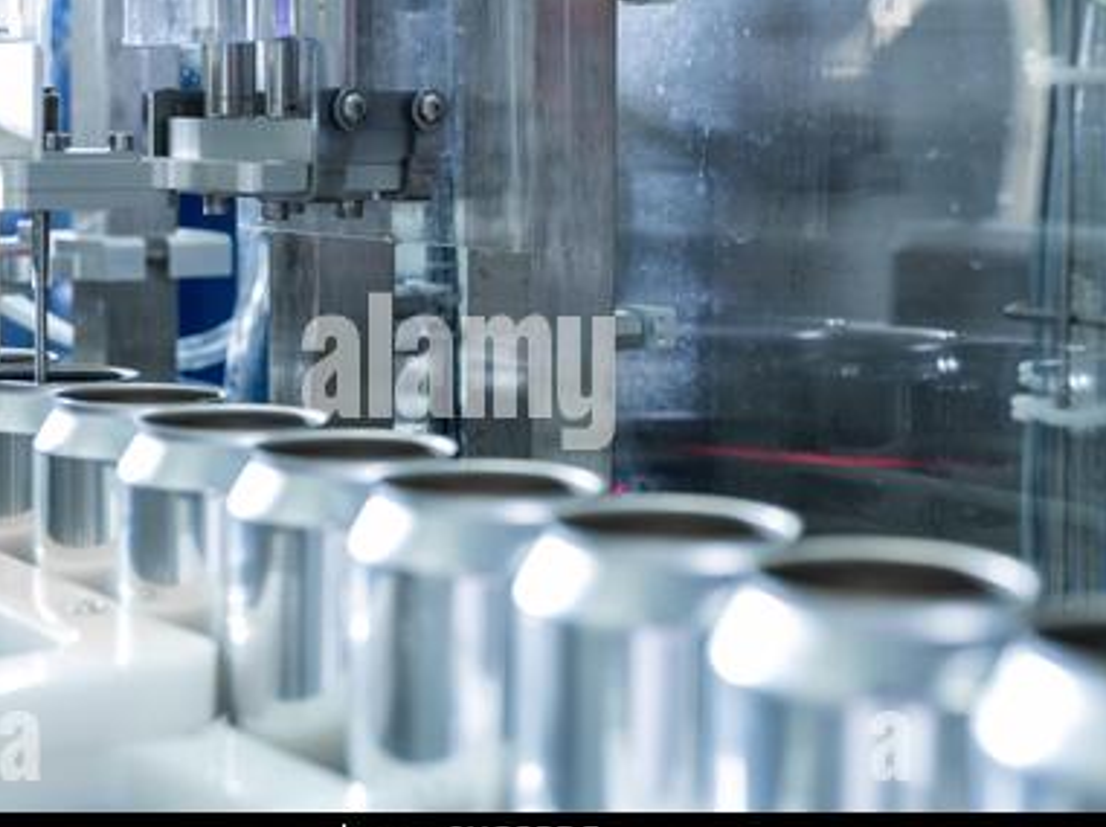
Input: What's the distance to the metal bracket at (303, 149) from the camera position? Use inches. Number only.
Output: 41
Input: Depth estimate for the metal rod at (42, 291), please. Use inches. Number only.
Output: 40
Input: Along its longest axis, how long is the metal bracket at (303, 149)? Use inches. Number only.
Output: 4
